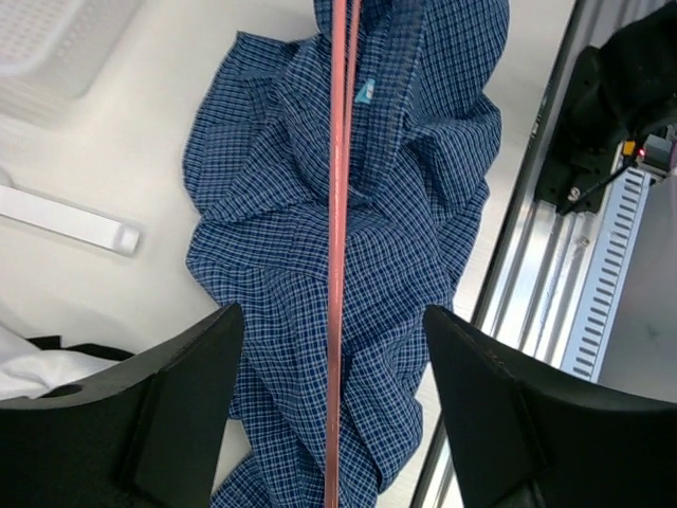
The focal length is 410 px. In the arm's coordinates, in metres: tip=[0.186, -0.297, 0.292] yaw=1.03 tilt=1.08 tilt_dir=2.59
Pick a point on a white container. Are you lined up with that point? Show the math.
White container: pixel (57, 42)
Going straight down, the gripper lands at: (331, 334)
Offset right in the picture ≈ -0.246 m
Offset up in the picture ≈ 0.247 m
Picture right, in the arm's axes = (cos(yaw), sin(yaw)) = (cos(1.03), sin(1.03)) = (0.515, 0.857)
Picture up, in the arm's axes = (-sin(yaw), cos(yaw)) = (-0.857, 0.515)
Move = offset right * picture right + offset up * picture up = -0.246 * (0.515, 0.857) + 0.247 * (-0.857, 0.515) = (-0.338, -0.084) m
New position = tip + move = (0.186, -0.297) + (-0.338, -0.084) = (-0.152, -0.381) m
Length of the move = sqrt((-0.338)^2 + (-0.084)^2) = 0.348 m
Lined up (within 0.02 m)? 0.348 >= 0.02, so no
